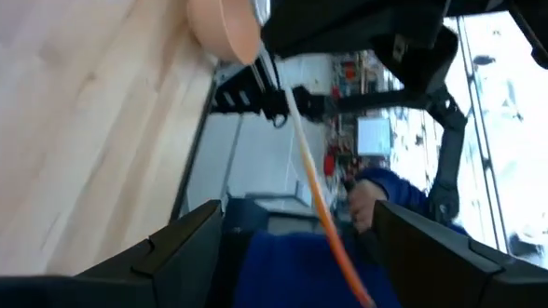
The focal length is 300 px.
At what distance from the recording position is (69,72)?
0.266m

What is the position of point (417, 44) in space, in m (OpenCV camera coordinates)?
(0.071, -0.055, 0.150)

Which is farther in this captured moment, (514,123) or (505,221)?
(514,123)

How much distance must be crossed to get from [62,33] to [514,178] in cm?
388.7

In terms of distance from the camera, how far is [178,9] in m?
0.421

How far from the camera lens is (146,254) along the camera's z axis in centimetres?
6.6

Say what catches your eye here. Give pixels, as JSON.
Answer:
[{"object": "strip", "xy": [319, 198]}]

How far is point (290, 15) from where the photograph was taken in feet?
0.406

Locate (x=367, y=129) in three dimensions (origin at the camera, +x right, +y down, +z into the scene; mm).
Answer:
(1564, -402, 5056)

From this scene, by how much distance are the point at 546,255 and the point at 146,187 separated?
3657 millimetres

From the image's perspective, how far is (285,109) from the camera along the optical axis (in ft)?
2.484

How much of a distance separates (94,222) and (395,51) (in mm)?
301

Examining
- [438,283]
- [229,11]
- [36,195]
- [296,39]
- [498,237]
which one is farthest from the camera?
[498,237]

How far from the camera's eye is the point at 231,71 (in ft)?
1.745

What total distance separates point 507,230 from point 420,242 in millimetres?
3712

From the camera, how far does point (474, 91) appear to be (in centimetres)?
366.1

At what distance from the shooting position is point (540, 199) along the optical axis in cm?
289.3

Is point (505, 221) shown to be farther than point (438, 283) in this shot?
Yes
